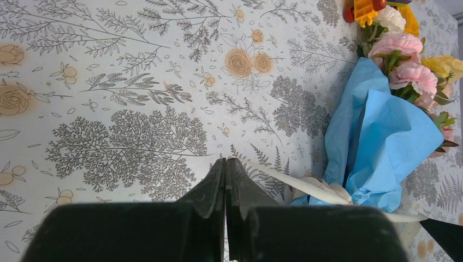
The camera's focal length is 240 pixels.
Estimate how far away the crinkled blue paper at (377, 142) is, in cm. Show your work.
True size ≈ 13.5 cm
Opposite edges: (335, 113), (415, 168)
Size in pixels = √((415 - 335)² + (168 - 113)²) = 97 px
Depth = focal length × true size / size in pixels = 240 × 13.5 / 97 = 33.4 cm
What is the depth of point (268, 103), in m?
0.333
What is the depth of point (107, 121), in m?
0.233
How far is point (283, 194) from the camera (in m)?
0.332
